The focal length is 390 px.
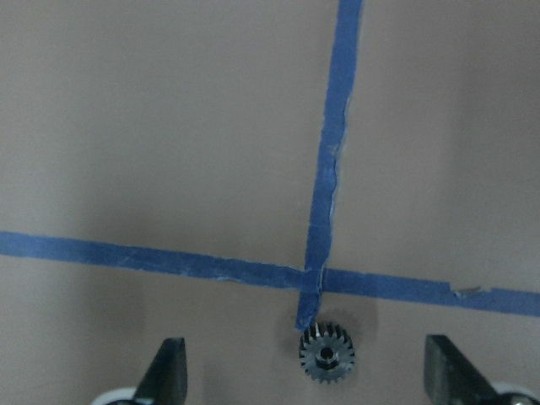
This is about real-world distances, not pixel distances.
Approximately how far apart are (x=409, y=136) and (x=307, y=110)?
0.041m

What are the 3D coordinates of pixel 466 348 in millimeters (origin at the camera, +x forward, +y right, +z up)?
(162, 80, -60)

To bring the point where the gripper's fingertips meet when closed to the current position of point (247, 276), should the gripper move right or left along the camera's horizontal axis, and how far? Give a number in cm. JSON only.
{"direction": "left", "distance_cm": 2.3}

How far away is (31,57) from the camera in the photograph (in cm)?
15.5

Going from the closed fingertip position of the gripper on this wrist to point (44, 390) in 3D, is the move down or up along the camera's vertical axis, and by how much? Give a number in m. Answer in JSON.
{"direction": "down", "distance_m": 0.025}

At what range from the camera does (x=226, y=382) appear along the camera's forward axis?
0.167m

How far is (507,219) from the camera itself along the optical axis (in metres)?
0.155

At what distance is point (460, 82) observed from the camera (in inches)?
5.90

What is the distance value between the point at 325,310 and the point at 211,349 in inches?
2.01

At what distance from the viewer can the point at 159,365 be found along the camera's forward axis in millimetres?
123

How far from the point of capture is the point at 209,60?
6.00 inches

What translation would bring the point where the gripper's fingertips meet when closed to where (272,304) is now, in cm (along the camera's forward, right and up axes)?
(0.2, -1.2, 1.6)

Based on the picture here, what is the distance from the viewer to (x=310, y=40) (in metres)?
0.150

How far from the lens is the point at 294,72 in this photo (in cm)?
15.2

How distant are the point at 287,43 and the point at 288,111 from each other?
0.026 metres

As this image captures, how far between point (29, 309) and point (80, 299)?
0.076 feet

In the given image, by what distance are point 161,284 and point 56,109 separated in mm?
83

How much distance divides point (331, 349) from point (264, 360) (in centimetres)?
2.9

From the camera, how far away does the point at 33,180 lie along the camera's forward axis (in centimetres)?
16.1

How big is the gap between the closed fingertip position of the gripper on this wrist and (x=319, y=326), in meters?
0.010

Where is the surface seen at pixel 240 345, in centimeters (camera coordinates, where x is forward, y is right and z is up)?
(16.5, -1.4, -6.0)

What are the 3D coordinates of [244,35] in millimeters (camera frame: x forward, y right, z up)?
(151, -11, 65)
